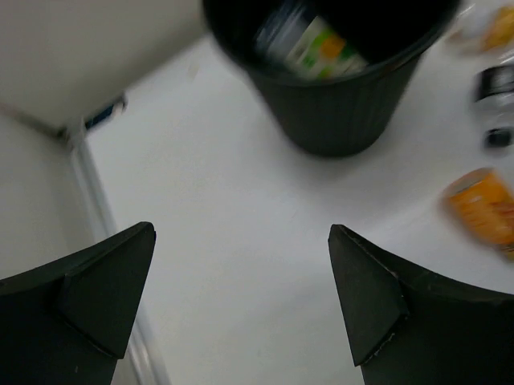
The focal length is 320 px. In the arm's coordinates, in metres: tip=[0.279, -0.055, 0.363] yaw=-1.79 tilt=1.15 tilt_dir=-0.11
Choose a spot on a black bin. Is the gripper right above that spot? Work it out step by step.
Black bin: pixel (332, 116)
Where the gripper would land: (304, 261)
Gap right in the image ≈ 0.052 m
Gap up in the image ≈ 0.140 m
Image right, in the arm's axes = (cos(yaw), sin(yaw)) = (cos(-1.79), sin(-1.79)) = (-0.217, -0.976)
Image up, in the arm's axes = (-sin(yaw), cos(yaw)) = (0.976, -0.217)
Move = gap right · image right + gap up · image up = 0.052 · (-0.217, -0.976) + 0.140 · (0.976, -0.217) = (0.125, -0.081) m
Goal = tip + move = (0.279, -0.055) + (0.125, -0.081) = (0.404, -0.136) m
Distance to move = √(0.125² + (-0.081)²) = 0.149 m
Lined up (within 0.02 m)? 0.149 ≥ 0.02, so no
